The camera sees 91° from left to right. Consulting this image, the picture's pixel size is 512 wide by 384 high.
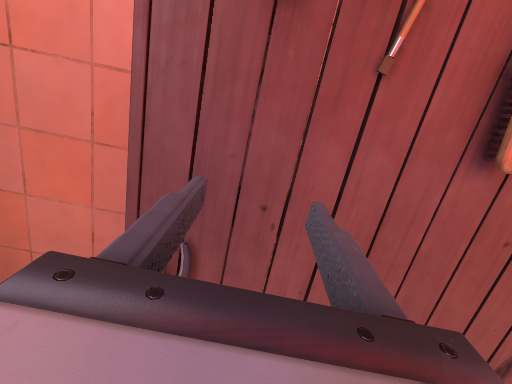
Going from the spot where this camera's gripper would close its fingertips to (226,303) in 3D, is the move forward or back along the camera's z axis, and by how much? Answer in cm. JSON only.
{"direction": "back", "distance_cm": 13.9}

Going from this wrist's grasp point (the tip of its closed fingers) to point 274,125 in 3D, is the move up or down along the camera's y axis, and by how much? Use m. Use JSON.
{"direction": "up", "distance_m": 0.092}

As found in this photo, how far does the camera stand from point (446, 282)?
384mm

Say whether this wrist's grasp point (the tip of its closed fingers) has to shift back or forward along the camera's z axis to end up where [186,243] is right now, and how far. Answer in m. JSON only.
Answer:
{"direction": "forward", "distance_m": 0.156}

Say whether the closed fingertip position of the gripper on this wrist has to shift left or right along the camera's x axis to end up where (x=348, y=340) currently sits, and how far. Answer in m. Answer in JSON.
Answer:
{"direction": "right", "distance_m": 0.023}

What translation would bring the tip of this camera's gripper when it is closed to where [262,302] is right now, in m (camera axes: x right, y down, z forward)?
(0.001, 0.023, -0.135)

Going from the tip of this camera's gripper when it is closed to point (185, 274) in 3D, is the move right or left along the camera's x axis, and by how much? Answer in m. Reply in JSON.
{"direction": "left", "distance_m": 0.105}

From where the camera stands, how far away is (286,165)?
0.332m

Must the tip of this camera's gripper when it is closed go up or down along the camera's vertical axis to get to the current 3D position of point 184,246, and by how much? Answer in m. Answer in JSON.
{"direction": "down", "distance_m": 0.069}

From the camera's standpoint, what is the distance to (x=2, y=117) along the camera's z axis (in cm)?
102.9

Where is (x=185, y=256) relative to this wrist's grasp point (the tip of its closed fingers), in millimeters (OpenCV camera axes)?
(-103, 84, 157)

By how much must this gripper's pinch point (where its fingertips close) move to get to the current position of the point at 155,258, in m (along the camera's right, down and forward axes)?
(-0.044, 0.019, -0.102)

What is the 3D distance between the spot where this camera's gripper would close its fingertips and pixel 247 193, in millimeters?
138

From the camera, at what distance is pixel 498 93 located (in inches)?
11.73

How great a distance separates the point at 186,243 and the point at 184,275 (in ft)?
0.167

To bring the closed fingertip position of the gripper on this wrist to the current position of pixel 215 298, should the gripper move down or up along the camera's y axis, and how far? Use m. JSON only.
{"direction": "down", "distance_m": 0.021}

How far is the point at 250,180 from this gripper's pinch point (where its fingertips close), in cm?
13.4

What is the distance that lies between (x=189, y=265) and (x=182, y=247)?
0.031 meters

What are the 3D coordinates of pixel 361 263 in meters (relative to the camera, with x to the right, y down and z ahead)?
(0.053, 0.036, 0.127)
